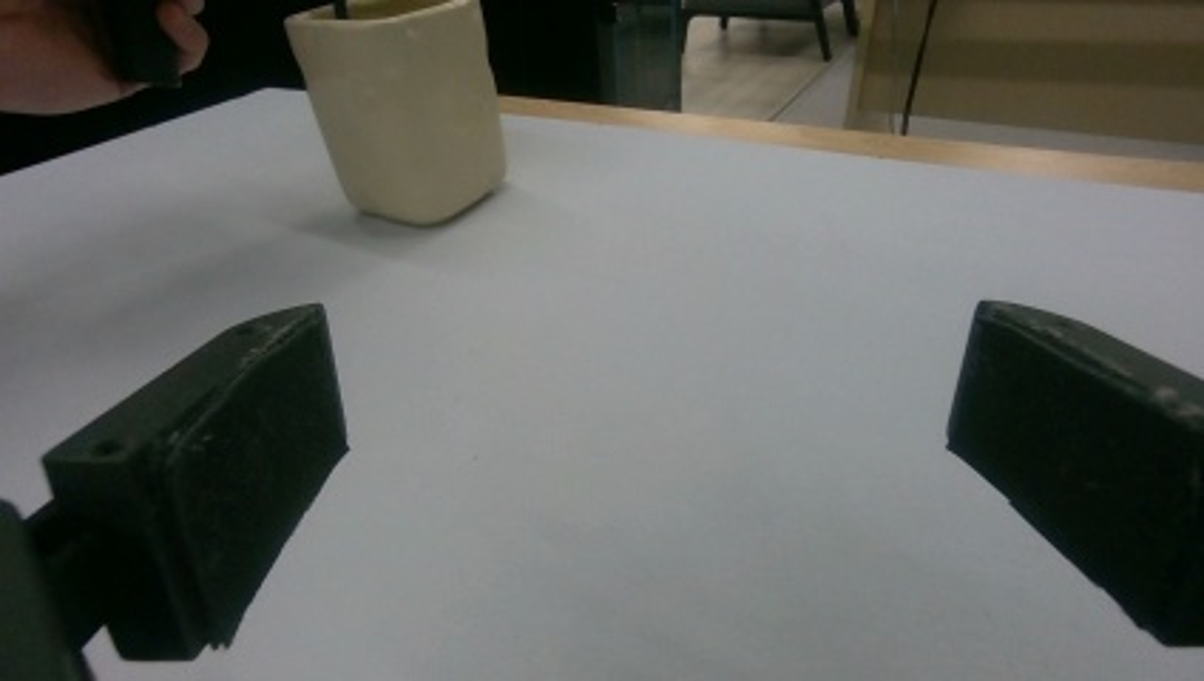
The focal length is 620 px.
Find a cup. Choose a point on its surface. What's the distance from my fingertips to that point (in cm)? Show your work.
Where the fingertips would meet: at (649, 376), depth ~ 11.2 cm
Cup: at (396, 61), depth ~ 29.2 cm
Forward = object depth - fingertip depth = 29.2 - 11.2 = 18.0 cm
Right of the fingertips ~ -10.6 cm
Down from the fingertips ~ -13.9 cm
Straight-line distance = sqrt(forward**2 + right**2 + down**2) = sqrt(18.0**2 + (-10.6)**2 + (-13.9)**2) = 25.1 cm
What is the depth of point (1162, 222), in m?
0.293
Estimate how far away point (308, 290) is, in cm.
30.9
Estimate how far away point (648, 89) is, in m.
1.911
